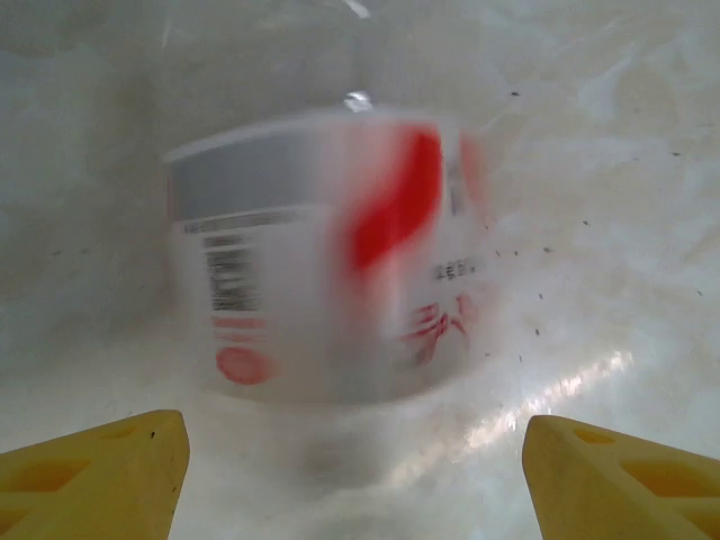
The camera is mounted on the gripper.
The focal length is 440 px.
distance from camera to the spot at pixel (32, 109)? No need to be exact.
13 cm
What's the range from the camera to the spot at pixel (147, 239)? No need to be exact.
14 cm
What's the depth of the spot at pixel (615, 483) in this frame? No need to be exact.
6 cm
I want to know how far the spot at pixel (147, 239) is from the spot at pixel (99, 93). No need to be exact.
5 cm
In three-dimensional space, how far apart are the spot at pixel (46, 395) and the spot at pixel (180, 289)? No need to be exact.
5 cm
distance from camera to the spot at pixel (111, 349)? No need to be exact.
14 cm
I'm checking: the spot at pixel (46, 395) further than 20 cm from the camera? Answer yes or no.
no
